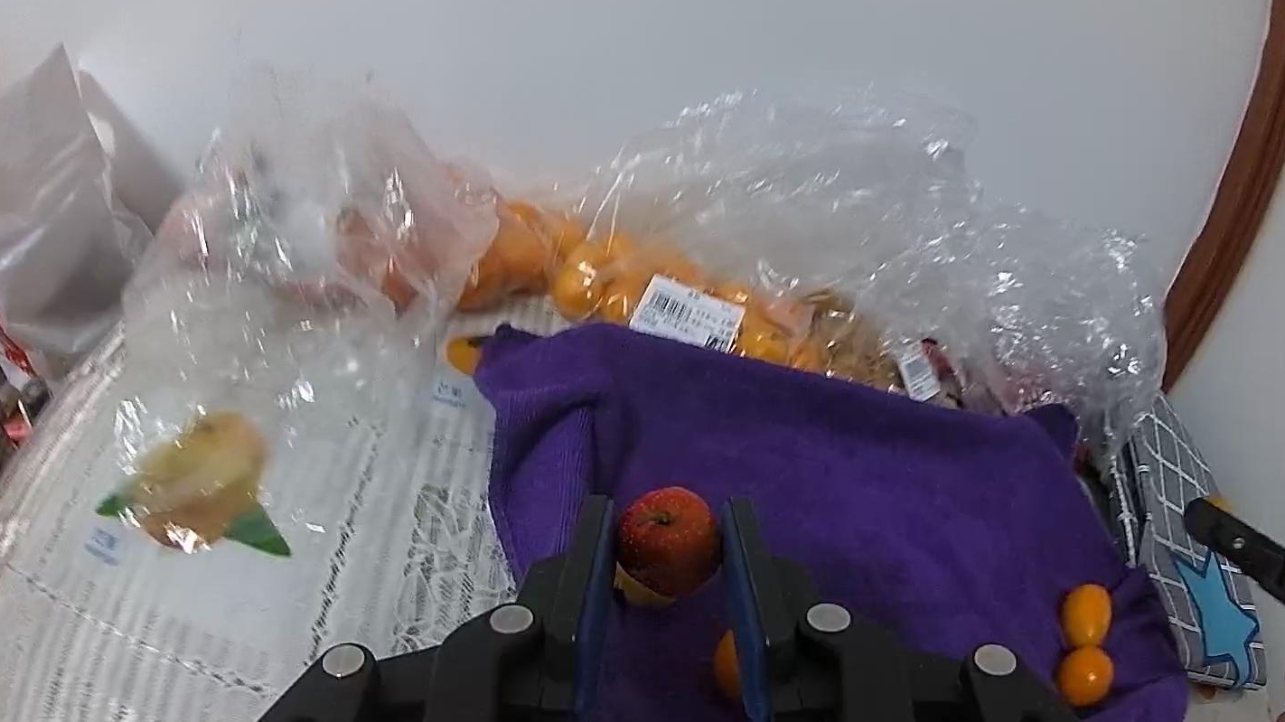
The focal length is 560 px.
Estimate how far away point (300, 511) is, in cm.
16.5
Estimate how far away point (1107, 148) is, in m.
0.383
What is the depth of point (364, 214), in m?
0.220
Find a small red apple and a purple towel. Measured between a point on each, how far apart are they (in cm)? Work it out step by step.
Small red apple: pixel (668, 539), depth ~ 11.1 cm
Purple towel: pixel (874, 486), depth ~ 27.9 cm
Gap in the image plane ~ 11.5 cm
Depth gap = 27.9 - 11.1 = 16.8 cm
Distance = sqrt(gap in the image plane**2 + depth gap**2) = sqrt(11.5**2 + 16.8**2) = 20.4 cm
